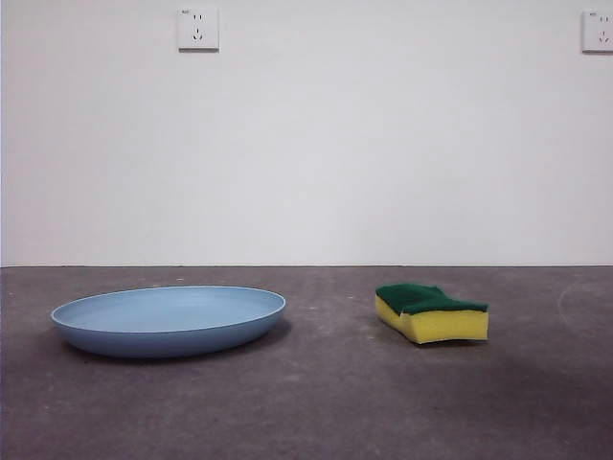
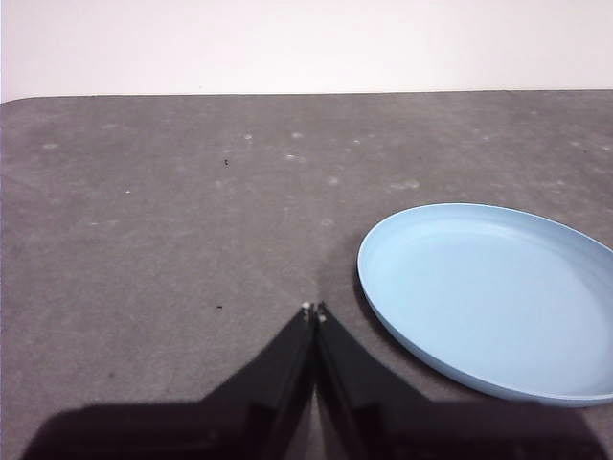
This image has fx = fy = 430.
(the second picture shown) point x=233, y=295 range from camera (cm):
31.4
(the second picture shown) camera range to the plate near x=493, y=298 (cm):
31.6
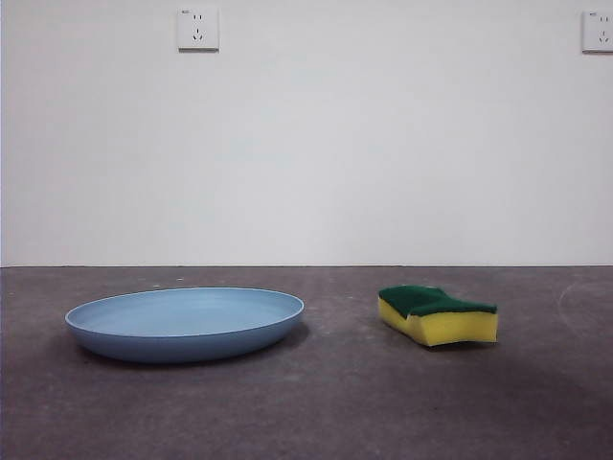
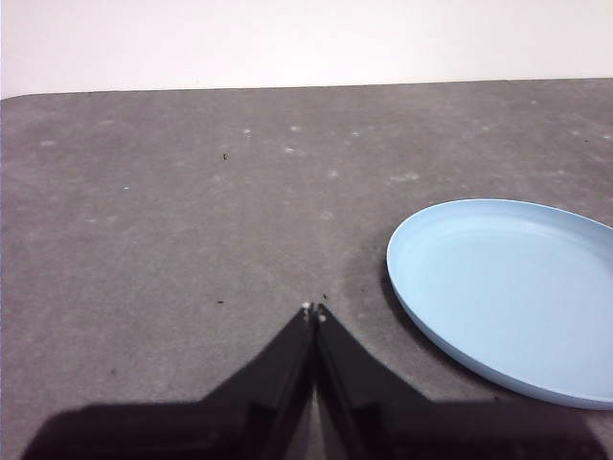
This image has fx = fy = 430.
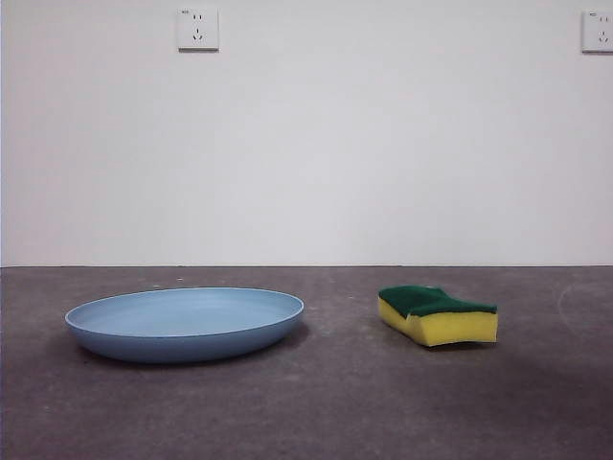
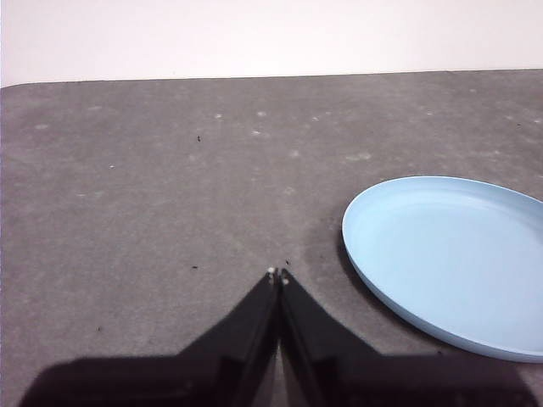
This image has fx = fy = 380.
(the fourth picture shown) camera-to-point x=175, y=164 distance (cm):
48.6
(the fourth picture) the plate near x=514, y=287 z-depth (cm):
31.7
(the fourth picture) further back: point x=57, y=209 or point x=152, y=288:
point x=57, y=209
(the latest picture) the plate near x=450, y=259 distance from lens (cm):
31.2
